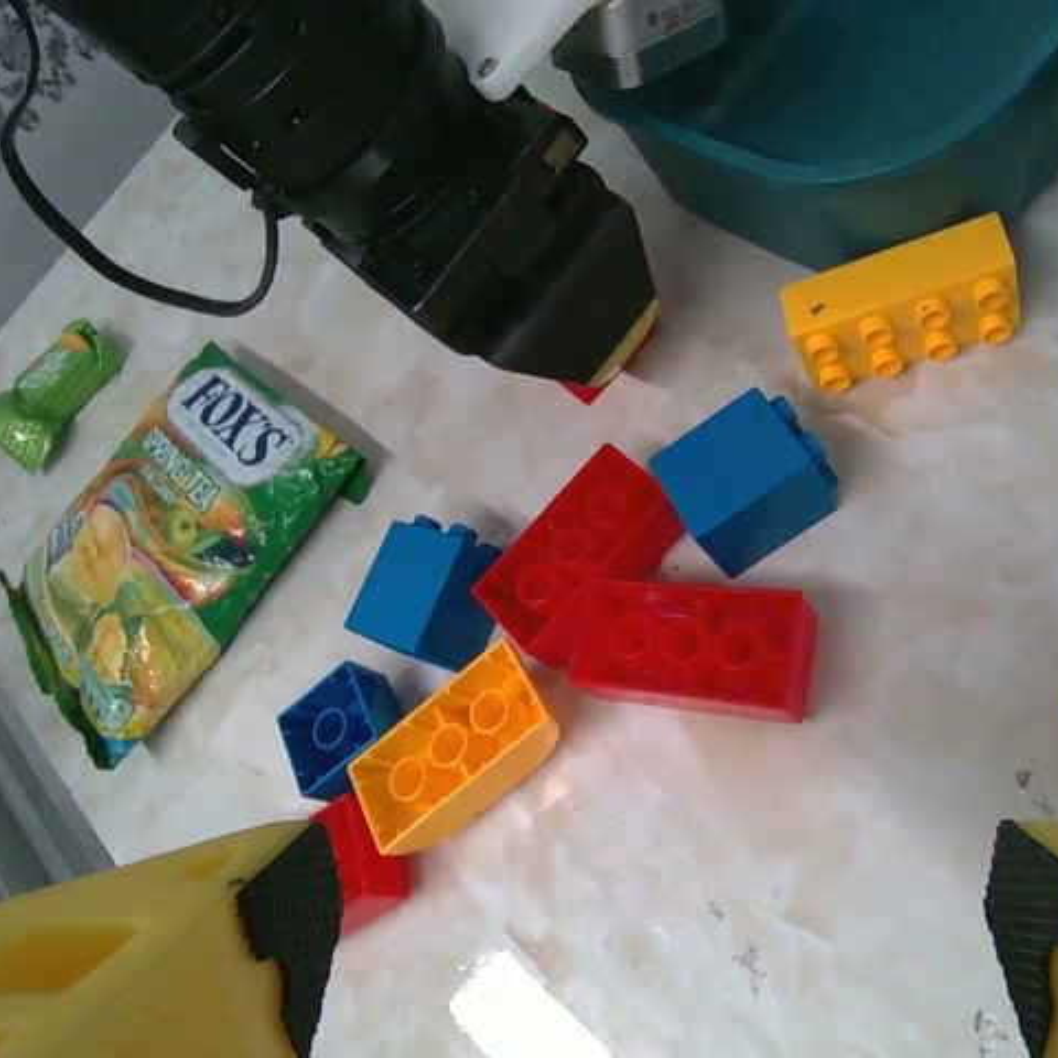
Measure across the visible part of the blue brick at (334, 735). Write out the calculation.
Actual size ~ 3.7 cm
Endpoints: (293, 769), (391, 690)
Apparent size = sqrt((391 - 293)**2 + (769 - 690)**2) = 126 px
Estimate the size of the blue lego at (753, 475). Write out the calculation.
Actual size ~ 4.2 cm
Endpoints: (684, 522), (813, 436)
Apparent size = sqrt((813 - 684)**2 + (522 - 436)**2) = 155 px
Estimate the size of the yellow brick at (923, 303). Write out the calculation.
Actual size ~ 6.2 cm
Endpoints: (797, 348), (1015, 271)
Apparent size = sqrt((1015 - 797)**2 + (348 - 271)**2) = 231 px
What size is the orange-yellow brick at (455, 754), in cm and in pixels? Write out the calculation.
Actual size ~ 6.1 cm
Endpoints: (370, 824), (535, 690)
Apparent size = sqrt((535 - 370)**2 + (824 - 690)**2) = 213 px
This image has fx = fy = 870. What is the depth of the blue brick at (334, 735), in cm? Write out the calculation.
Distance from the camera = focal length * actual size / apparent size = 870 * 3.7 / 126 = 25.5 cm
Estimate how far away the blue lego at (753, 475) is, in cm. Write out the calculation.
Distance from the camera = focal length * actual size / apparent size = 870 * 4.2 / 155 = 23.6 cm
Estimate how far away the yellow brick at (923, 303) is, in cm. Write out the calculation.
Distance from the camera = focal length * actual size / apparent size = 870 * 6.2 / 231 = 23.4 cm
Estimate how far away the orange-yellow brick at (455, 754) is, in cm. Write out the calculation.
Distance from the camera = focal length * actual size / apparent size = 870 * 6.1 / 213 = 24.9 cm
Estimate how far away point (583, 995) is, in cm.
23.0
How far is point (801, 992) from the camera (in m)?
0.21
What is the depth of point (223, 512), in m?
0.33
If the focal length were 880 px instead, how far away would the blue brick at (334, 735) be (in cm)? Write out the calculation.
Distance from the camera = focal length * actual size / apparent size = 880 * 3.7 / 126 = 25.8 cm
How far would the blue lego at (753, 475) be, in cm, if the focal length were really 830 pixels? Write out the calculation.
Distance from the camera = focal length * actual size / apparent size = 830 * 4.2 / 155 = 22.5 cm
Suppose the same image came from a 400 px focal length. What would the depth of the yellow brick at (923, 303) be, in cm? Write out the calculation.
Distance from the camera = focal length * actual size / apparent size = 400 * 6.2 / 231 = 10.7 cm
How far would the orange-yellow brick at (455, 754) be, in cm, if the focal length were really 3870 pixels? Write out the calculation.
Distance from the camera = focal length * actual size / apparent size = 3870 * 6.1 / 213 = 110.8 cm
